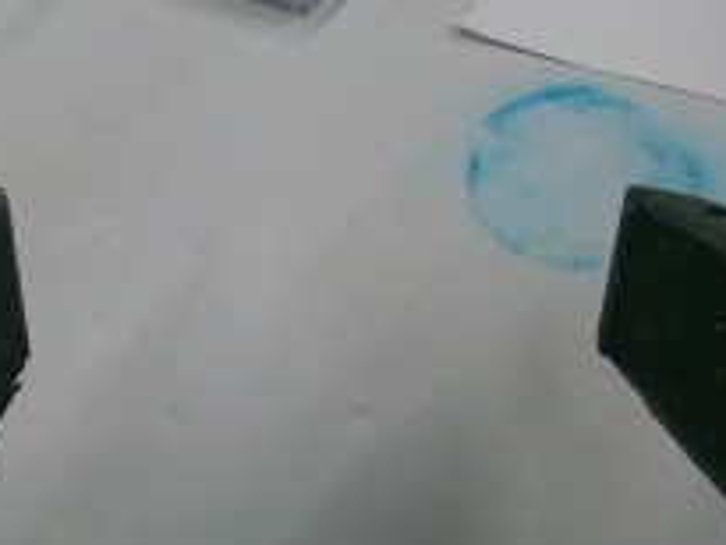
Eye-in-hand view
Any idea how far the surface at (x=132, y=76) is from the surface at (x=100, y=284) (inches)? 3 inches.
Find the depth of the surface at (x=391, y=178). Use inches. 7 inches.
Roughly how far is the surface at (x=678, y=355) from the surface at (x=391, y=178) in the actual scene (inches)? 4 inches.
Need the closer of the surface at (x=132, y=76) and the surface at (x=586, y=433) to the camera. The surface at (x=586, y=433).
